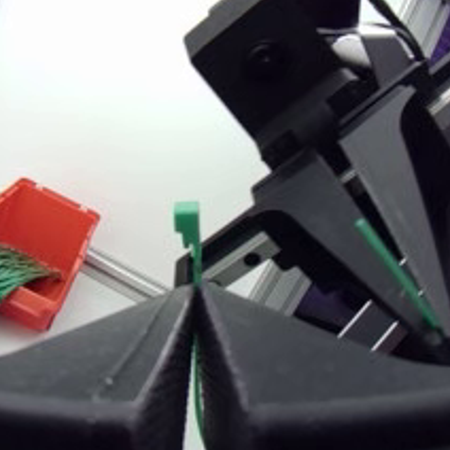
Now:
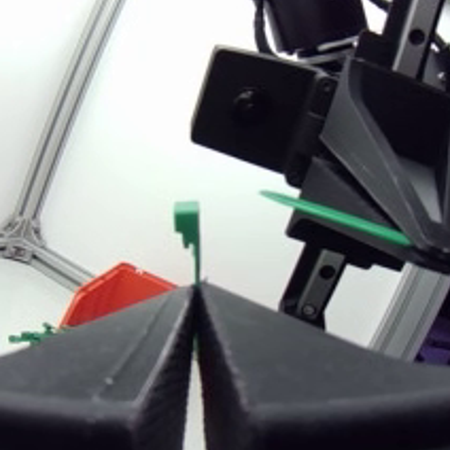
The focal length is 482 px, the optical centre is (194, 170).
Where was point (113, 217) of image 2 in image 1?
[14, 131]
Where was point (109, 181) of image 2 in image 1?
[12, 93]
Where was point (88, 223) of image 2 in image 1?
out of view
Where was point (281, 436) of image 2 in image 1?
on the gripper
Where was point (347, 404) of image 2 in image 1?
on the gripper
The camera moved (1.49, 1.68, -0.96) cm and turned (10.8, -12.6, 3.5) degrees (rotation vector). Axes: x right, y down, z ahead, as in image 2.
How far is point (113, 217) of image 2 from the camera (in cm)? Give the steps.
Same point in image 1: (14, 131)
Lens distortion: too large to triangulate
Depth ≈ 90.2 cm
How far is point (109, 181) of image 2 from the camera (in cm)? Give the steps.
Same point in image 1: (12, 93)
Lens distortion: too large to triangulate
Depth ≈ 90.8 cm
